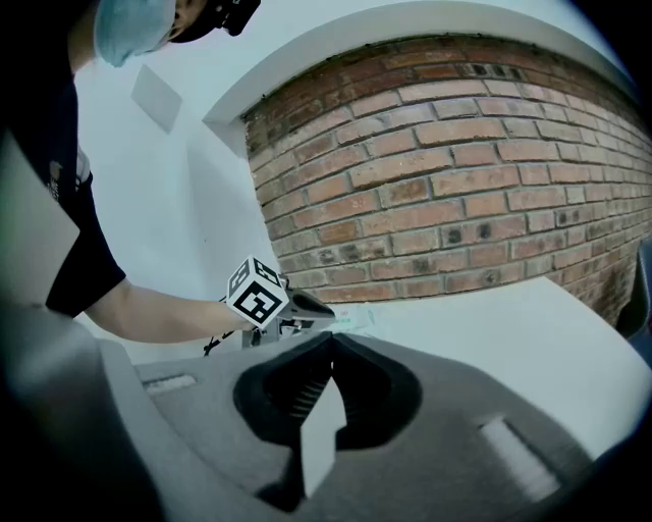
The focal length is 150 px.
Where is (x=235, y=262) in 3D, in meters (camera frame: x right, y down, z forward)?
(-0.258, 0.008, 0.396)

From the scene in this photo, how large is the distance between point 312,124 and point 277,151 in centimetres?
12.9

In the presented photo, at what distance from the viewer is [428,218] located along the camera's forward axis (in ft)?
1.015

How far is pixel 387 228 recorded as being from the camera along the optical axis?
1.156 feet

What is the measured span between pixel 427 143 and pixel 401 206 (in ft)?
0.527

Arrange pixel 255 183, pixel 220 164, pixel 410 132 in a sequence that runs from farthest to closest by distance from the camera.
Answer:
pixel 255 183
pixel 220 164
pixel 410 132

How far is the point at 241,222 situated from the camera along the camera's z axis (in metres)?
0.420

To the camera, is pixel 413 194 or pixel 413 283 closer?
pixel 413 194

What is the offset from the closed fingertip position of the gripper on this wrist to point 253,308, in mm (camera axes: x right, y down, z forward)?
(-98, 15, 93)

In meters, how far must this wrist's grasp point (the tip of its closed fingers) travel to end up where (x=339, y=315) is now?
0.220

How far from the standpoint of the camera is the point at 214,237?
0.349m

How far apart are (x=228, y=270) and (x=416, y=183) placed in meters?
0.516

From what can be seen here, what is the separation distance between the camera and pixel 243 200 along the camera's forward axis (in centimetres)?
42.9

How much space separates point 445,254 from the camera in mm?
314

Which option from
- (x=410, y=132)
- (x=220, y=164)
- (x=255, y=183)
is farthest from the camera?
(x=255, y=183)

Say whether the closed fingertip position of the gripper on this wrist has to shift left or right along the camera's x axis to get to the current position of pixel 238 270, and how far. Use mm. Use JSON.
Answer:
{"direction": "left", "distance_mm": 135}

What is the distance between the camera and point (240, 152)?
41.6 centimetres

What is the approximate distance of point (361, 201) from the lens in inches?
14.06

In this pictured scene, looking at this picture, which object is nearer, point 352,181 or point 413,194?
point 413,194

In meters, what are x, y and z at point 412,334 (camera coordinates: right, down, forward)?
(0.172, 0.153, 0.273)

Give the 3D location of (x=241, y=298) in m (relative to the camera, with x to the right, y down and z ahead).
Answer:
(-0.117, 0.053, 0.192)

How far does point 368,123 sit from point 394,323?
47.6cm

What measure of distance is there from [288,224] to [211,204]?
0.227 metres

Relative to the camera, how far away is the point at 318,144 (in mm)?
349

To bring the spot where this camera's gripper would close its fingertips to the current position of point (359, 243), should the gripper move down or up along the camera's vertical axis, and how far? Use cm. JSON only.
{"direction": "up", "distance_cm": 9.6}

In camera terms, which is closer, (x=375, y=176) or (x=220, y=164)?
(x=375, y=176)

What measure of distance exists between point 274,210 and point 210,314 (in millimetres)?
355
